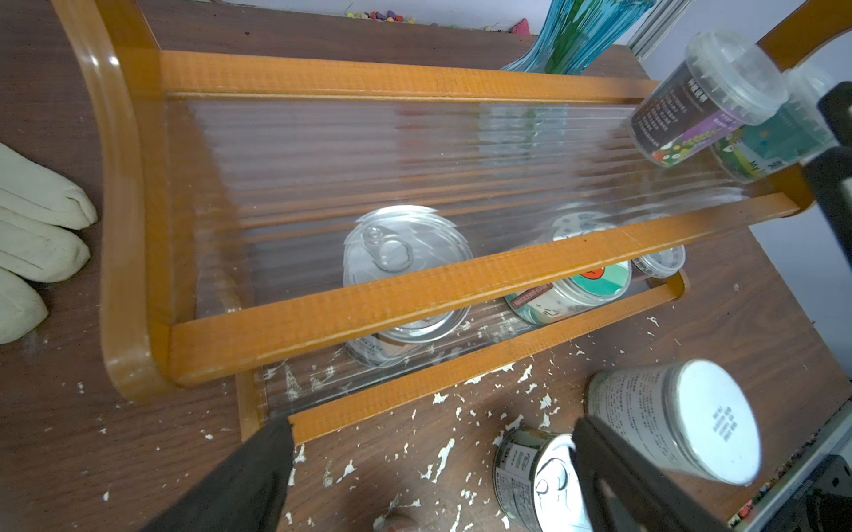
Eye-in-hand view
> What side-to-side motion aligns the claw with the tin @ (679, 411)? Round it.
I'd say 19 centimeters to the right.
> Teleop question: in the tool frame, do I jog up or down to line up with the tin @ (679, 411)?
The gripper should go down.
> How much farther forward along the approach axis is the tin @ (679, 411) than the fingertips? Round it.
9 centimeters more.
